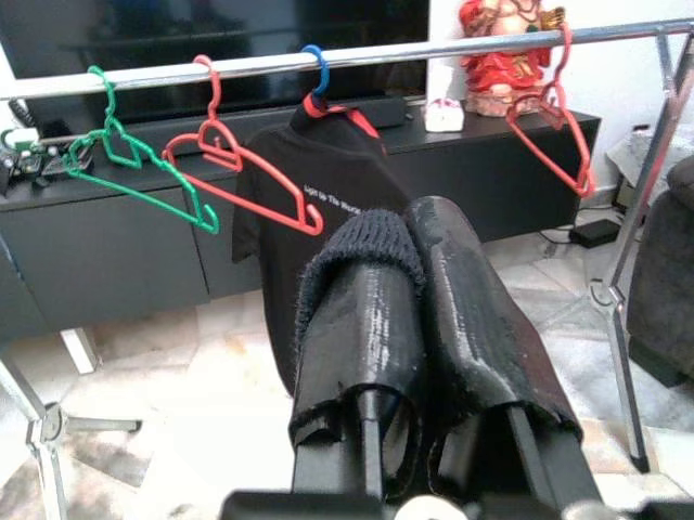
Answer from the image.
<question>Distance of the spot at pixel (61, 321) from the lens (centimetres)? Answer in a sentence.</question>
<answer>From the lens, the spot at pixel (61, 321) is about 102.0 cm away.</answer>
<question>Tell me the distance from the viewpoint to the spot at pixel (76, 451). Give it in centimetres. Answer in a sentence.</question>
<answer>The camera sees the spot at pixel (76, 451) at a depth of 100.8 cm.</answer>
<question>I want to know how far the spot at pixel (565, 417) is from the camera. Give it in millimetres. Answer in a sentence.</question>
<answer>The range from the camera to the spot at pixel (565, 417) is 69 mm.</answer>
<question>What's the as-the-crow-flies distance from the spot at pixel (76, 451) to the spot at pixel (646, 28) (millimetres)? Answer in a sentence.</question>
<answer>In the real scene, the spot at pixel (76, 451) and the spot at pixel (646, 28) are separated by 1381 mm, point to point.</answer>
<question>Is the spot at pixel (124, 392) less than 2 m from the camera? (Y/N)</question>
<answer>Y.</answer>
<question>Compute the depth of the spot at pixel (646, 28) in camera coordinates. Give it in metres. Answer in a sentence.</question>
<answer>Seen from the camera, the spot at pixel (646, 28) lies at a depth of 0.669 m.</answer>
